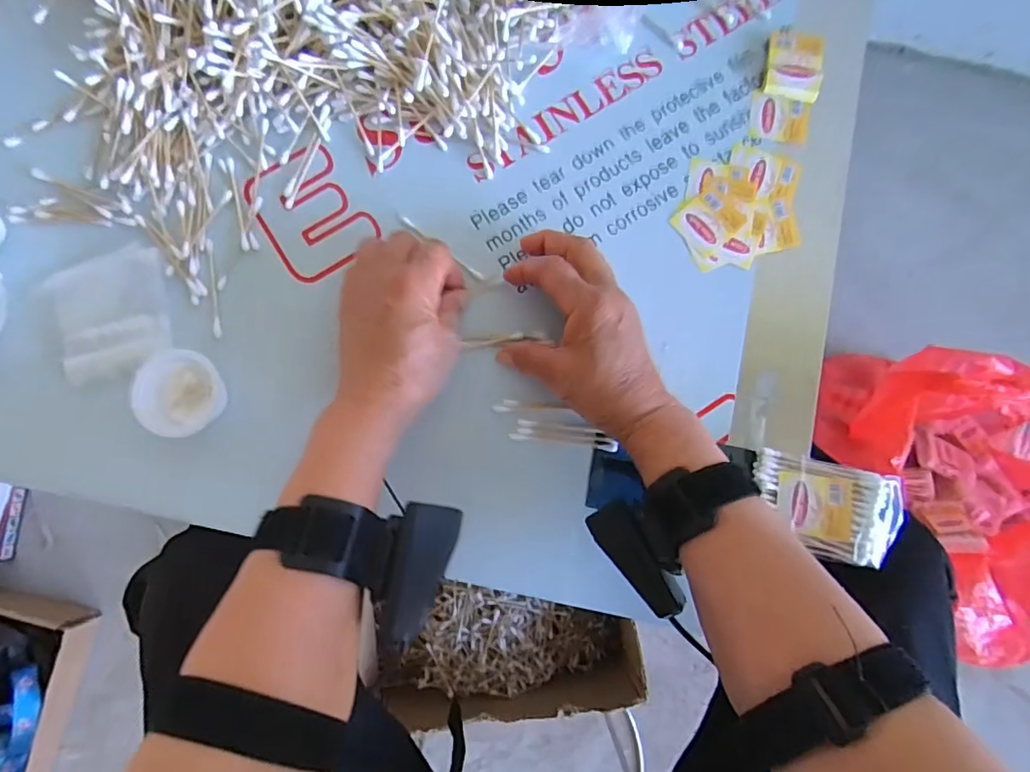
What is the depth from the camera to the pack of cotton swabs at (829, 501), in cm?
34.4
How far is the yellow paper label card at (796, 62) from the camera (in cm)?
39.9
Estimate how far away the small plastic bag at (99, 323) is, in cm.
36.0
